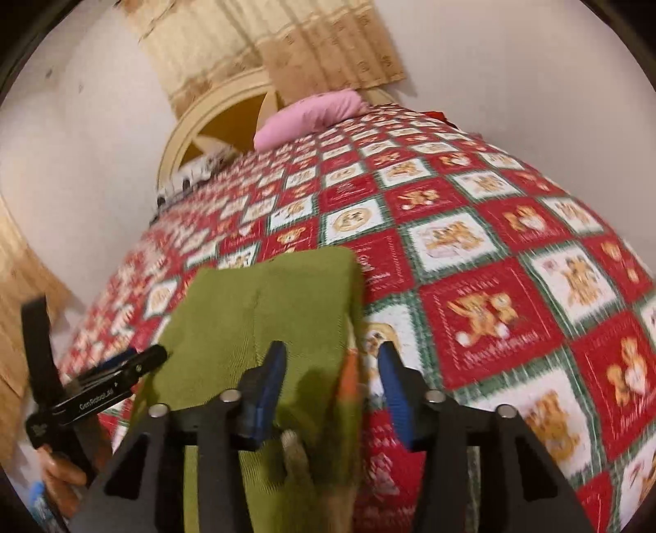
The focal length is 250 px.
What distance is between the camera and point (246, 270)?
25.3 centimetres

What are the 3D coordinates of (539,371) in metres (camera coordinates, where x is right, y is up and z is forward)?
(0.132, -0.055, 0.112)

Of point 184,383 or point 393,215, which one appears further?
point 393,215

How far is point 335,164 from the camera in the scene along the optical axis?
0.525 metres

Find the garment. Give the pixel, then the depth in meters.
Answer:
[263,312], 0.195 meters

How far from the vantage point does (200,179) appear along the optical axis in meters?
1.202

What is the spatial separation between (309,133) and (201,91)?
984mm

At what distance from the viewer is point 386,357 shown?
10.3 centimetres

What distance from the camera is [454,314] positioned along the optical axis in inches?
6.73

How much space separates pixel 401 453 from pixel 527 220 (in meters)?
0.252

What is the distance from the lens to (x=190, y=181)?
1218mm

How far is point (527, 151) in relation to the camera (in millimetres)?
1016

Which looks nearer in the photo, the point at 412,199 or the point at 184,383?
the point at 184,383

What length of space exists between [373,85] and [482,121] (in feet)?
2.773

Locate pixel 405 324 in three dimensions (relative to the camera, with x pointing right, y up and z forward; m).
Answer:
(0.056, -0.031, 0.183)

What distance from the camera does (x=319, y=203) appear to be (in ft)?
1.269

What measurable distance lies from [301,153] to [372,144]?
12.00 inches

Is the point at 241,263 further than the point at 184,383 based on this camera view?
Yes
